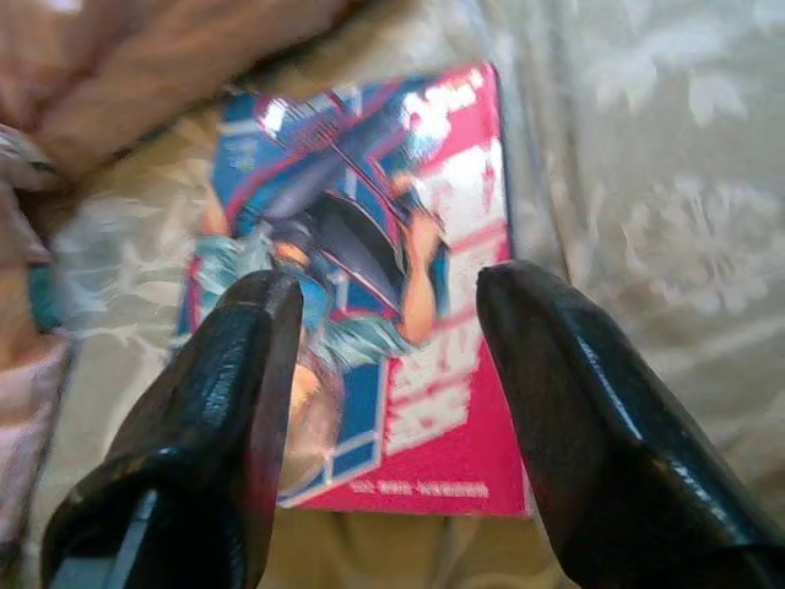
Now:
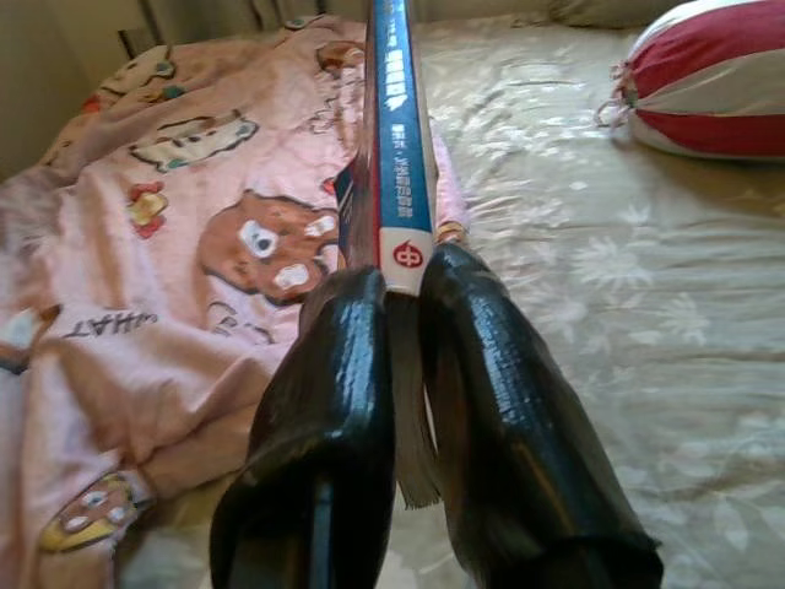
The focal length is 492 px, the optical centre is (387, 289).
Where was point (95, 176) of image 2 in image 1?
out of view
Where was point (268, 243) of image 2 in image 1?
out of view
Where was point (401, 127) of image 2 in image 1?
moved
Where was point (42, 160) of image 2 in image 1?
out of view
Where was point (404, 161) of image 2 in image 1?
moved
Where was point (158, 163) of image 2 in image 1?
out of view
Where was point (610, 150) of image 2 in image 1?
out of view
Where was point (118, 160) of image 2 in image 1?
out of view
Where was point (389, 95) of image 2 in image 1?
moved
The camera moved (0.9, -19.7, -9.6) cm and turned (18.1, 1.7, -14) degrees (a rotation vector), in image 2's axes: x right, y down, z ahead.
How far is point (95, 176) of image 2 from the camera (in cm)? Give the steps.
Same point in image 1: out of view, so can't triangulate
Estimated depth ≈ 75.1 cm
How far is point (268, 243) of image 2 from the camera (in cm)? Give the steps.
Same point in image 1: out of view, so can't triangulate
Estimated depth ≈ 61.5 cm
